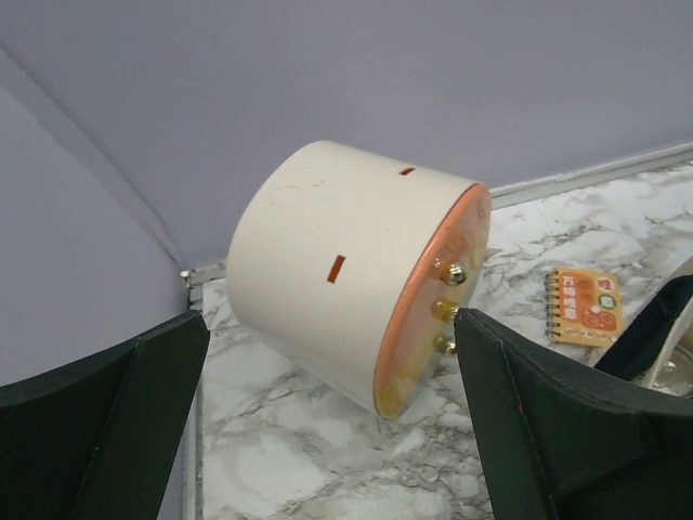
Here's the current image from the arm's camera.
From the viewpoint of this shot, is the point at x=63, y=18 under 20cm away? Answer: no
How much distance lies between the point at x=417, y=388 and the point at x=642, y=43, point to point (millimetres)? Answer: 493
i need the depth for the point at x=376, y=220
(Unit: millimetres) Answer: 333
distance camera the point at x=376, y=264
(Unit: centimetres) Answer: 31.7
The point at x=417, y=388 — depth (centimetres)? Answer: 50.8
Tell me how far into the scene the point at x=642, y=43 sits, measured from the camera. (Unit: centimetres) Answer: 50.4
